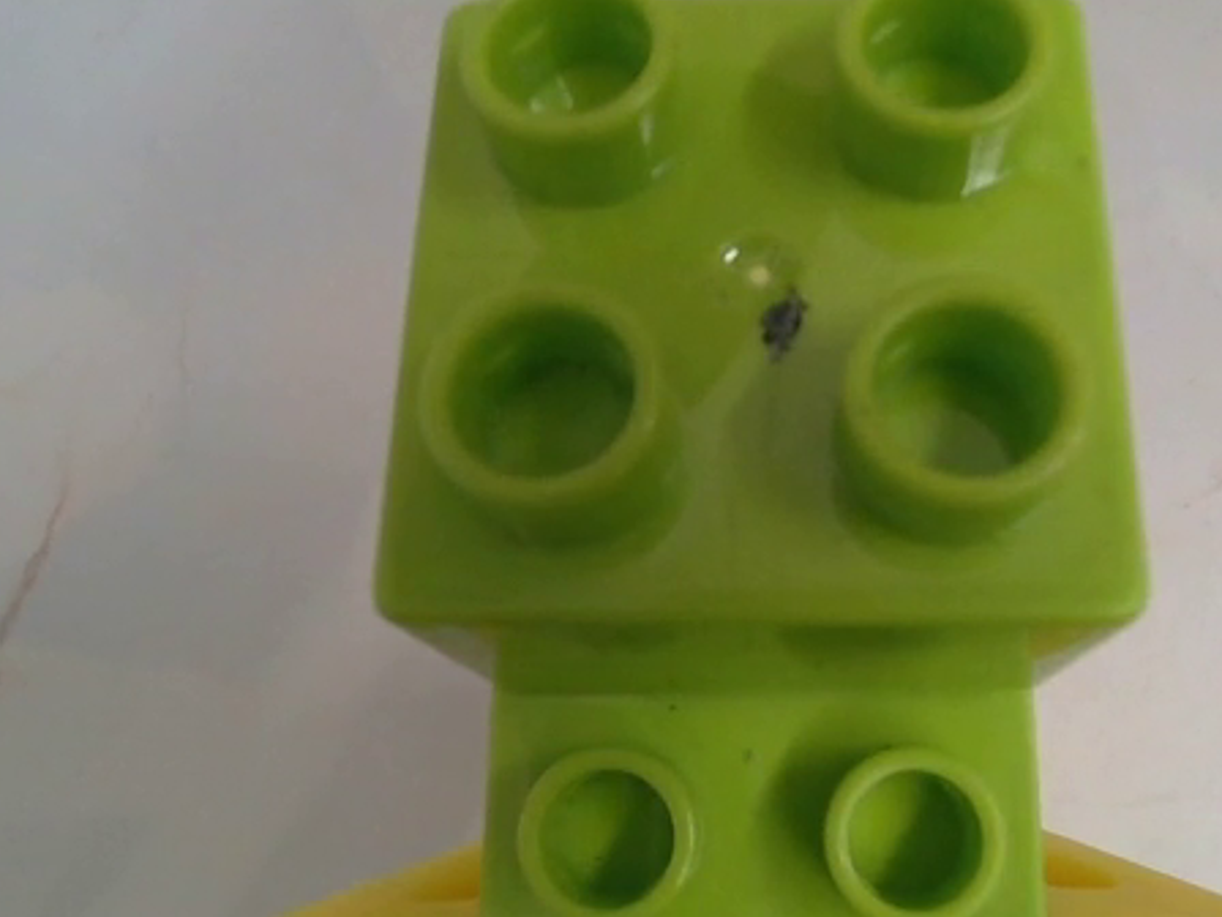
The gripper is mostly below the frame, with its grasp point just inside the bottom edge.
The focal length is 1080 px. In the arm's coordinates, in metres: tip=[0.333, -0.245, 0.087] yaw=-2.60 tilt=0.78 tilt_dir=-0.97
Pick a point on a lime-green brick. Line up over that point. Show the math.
Lime-green brick: pixel (776, 882)
Where the gripper would land: (761, 883)
Gap right in the picture ≈ 0.003 m
Gap up in the picture ≈ 0.002 m
Picture right, in the arm's axes = (cos(yaw), sin(yaw)) = (cos(-2.60), sin(-2.60)) = (-0.857, -0.516)
Picture up, in the arm's axes = (-sin(yaw), cos(yaw)) = (0.516, -0.857)
Move = gap right * picture right + gap up * picture up = 0.003 * (-0.857, -0.516) + 0.002 * (0.516, -0.857) = (-0.002, -0.003) m
Goal = tip + move = (0.333, -0.245) + (-0.002, -0.003) = (0.331, -0.248) m
Distance to move = sqrt((-0.002)^2 + (-0.003)^2) = 0.004 m
Already lined up (within 0.02 m)? 0.004 < 0.02, so yes
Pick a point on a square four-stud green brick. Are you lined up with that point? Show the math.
Square four-stud green brick: pixel (770, 296)
Where the gripper would land: (761, 883)
Gap right in the picture ≈ 0.004 m
Gap up in the picture ≈ 0.028 m
Picture right, in the arm's axes = (cos(yaw), sin(yaw)) = (cos(-2.60), sin(-2.60)) = (-0.857, -0.516)
Picture up, in the arm's axes = (-sin(yaw), cos(yaw)) = (0.516, -0.857)
Move = gap right * picture right + gap up * picture up = 0.004 * (-0.857, -0.516) + 0.028 * (0.516, -0.857) = (0.011, -0.026) m
Goal = tip + move = (0.333, -0.245) + (0.011, -0.026) = (0.344, -0.271) m
Distance to move = sqrt(0.011^2 + (-0.026)^2) = 0.028 m
Lined up (within 0.02 m)? 0.028 >= 0.02, so no
